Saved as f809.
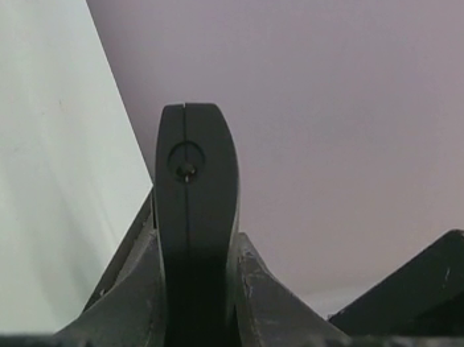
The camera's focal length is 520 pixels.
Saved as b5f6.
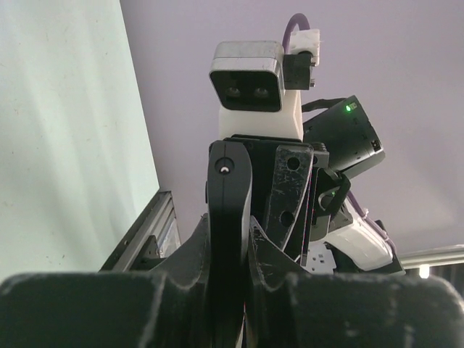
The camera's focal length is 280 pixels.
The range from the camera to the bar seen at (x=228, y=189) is 8.7 centimetres.
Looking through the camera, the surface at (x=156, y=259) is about 52.3 centimetres away.
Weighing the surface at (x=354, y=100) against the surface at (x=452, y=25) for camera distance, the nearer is the surface at (x=354, y=100).
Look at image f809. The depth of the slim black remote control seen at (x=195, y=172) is 8.5 centimetres.
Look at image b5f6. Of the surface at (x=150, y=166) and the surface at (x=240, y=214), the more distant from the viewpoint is the surface at (x=150, y=166).
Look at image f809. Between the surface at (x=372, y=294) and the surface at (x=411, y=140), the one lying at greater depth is the surface at (x=411, y=140).
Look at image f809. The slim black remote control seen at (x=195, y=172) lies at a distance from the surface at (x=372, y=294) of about 14.4 centimetres.
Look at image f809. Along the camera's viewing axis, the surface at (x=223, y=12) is 69.3 centimetres out.
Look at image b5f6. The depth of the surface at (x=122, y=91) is 52.5 centimetres.
